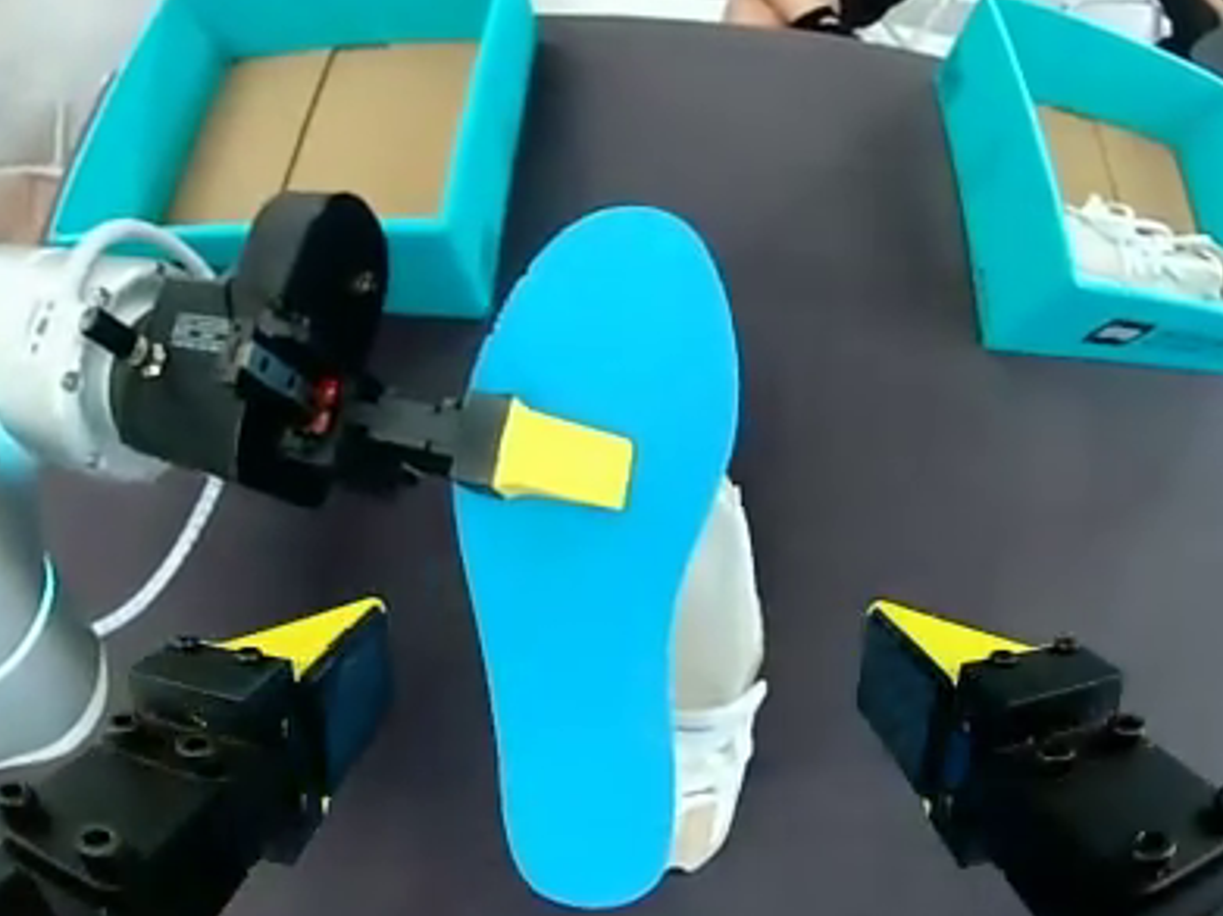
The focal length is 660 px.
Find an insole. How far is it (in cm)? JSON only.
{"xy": [614, 339], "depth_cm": 22.2}
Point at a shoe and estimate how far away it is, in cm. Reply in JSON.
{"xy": [1115, 245], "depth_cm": 44.4}
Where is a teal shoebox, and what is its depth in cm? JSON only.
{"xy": [355, 67], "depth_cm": 56.8}
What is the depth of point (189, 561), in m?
0.445
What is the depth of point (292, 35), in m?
0.550
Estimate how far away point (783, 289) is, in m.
0.515
